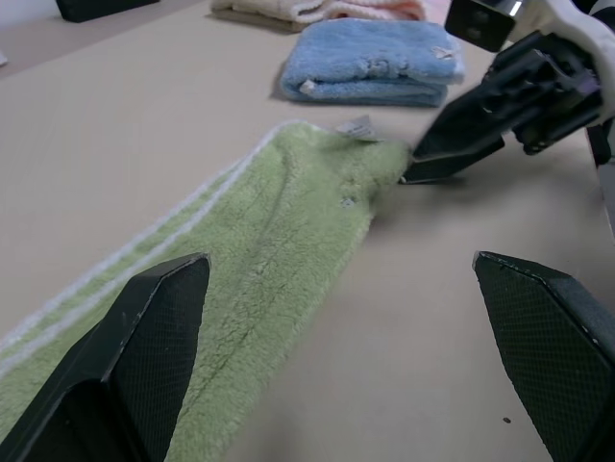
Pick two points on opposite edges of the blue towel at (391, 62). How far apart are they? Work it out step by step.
Physical size ≈ 15.6 cm
Edges: (288, 58), (463, 65)
Apparent size = sqrt((463 - 288)^2 + (65 - 58)^2) = 175 px
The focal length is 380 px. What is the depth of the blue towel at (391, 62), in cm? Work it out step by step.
Distance = focal length * physical size / apparent size = 380 * 15.6 / 175 = 33.9 cm
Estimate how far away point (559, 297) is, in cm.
6.8
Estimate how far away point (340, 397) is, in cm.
14.6
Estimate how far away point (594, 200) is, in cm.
23.7
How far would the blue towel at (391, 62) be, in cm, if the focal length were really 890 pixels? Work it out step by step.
Distance = focal length * physical size / apparent size = 890 * 15.6 / 175 = 79.3 cm
